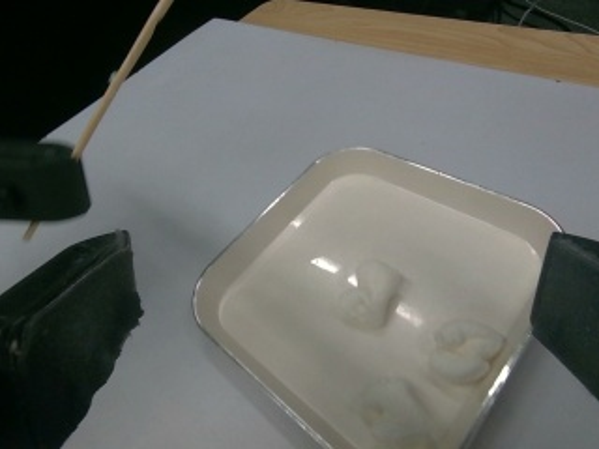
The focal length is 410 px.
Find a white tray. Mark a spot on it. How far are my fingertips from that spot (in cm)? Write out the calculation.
Where the fingertips would meet: at (323, 255), depth ≈ 11.2 cm
White tray: at (369, 208), depth ≈ 24.9 cm
Ahead = object depth - fingertip depth = 24.9 - 11.2 = 13.7 cm
Right of the fingertips ≈ 4.0 cm
Down from the fingertips ≈ -1.9 cm
Total distance = √(ahead² + right² + down²) = √(13.7² + 4.0² + (-1.9)²) = 14.4 cm
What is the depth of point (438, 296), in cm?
20.3
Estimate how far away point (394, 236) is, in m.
0.232
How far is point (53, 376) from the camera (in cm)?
6.1
